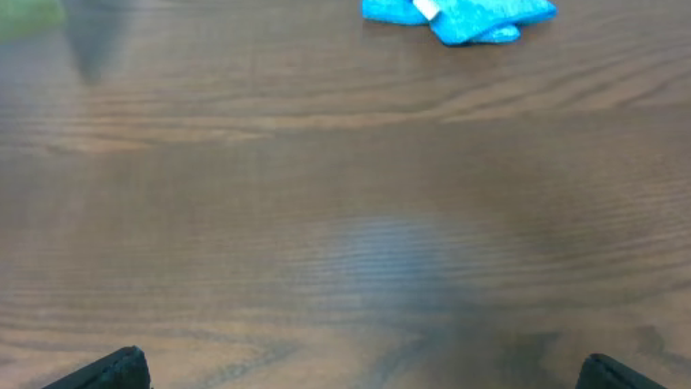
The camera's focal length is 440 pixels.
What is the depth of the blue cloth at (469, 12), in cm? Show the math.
Physical span ~ 18.3 cm
Endpoints: (361, 12), (555, 12)
Span in pixels = 555 - 361 = 194 px
Distance from the camera = focal length * physical span / span in pixels = 440 * 18.3 / 194 = 41.5 cm
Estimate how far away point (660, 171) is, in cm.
32.3
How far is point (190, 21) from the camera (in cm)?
47.9
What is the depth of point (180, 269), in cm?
31.5
